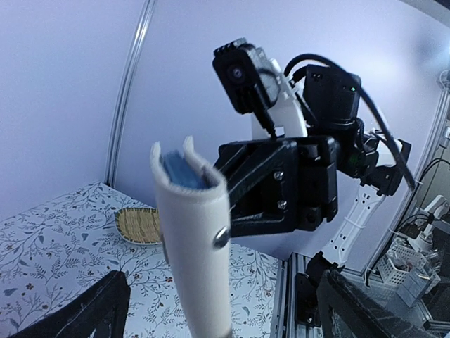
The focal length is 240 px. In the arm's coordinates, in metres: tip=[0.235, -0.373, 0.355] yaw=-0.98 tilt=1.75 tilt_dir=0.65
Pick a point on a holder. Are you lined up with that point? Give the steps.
Holder: pixel (193, 240)
Going straight down, the gripper lands: below the image
Offset right in the image ≈ -0.018 m
Offset up in the image ≈ -0.020 m, ignoring height (the point only appears above the landing spot because of the viewpoint)
Image right, in the arm's axes = (cos(yaw), sin(yaw)) = (cos(-0.98), sin(-0.98)) = (0.557, -0.830)
Image up, in the arm's axes = (-sin(yaw), cos(yaw)) = (0.830, 0.557)
Move = offset right · image right + offset up · image up = -0.018 · (0.557, -0.830) + (-0.020) · (0.830, 0.557) = (-0.027, 0.004) m
Target = tip + move = (0.235, -0.373) + (-0.027, 0.004) = (0.208, -0.369) m
Length of the move = √((-0.027)² + 0.004²) = 0.027 m
Lined up (within 0.02 m)? 0.027 ≥ 0.02, so no
